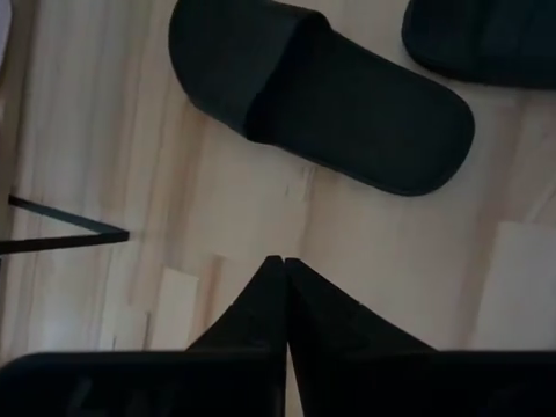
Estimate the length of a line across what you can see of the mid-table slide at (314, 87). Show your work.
Physical span: about 25.9 cm
Opposite edges: (169, 32), (470, 146)
Apparent span = sqrt((470 - 169)^2 + (146 - 32)^2) = 322 px
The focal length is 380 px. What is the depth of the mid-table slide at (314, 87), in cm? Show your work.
Depth = focal length * physical span / apparent span = 380 * 25.9 / 322 = 30.6 cm
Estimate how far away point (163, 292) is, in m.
0.381
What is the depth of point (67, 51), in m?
0.434
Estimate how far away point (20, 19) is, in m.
0.248
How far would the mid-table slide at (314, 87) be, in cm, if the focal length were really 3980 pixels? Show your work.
Depth = focal length * physical span / apparent span = 3980 * 25.9 / 322 = 320.1 cm
